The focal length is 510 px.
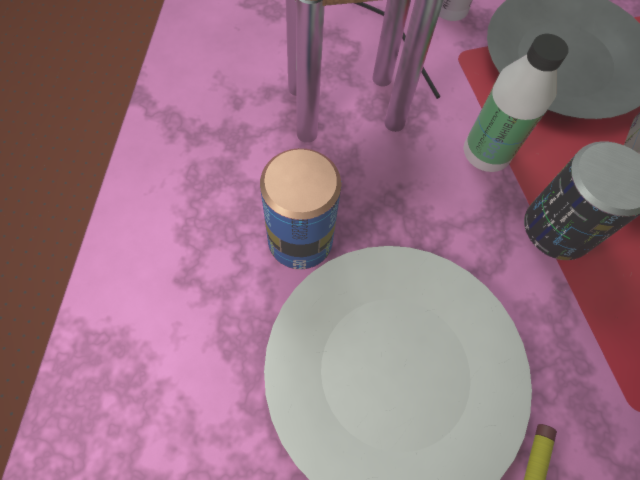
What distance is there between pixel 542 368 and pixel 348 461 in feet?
0.663

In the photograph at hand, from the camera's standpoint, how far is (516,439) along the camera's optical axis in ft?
1.429

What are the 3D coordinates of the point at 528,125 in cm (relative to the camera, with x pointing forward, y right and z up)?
(48.5, 19.9, 10.9)

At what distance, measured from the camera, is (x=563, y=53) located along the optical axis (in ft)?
1.399

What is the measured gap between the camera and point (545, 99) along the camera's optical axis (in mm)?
457

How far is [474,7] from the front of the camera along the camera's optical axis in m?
0.662

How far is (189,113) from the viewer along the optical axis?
0.578 metres

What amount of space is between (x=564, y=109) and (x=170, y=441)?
1.762 feet

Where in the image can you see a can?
(300, 206)

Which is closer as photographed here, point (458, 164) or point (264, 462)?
point (264, 462)

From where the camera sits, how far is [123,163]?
0.549 meters

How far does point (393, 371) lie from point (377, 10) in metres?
0.450

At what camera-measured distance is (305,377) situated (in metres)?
0.457

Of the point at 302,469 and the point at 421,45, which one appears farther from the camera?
the point at 421,45

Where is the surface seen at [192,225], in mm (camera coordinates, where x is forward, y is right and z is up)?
(522, -131, 15)

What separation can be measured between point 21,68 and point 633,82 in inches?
56.07

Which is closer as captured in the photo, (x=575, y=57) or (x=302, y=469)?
(x=302, y=469)

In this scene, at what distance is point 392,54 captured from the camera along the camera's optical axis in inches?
21.94
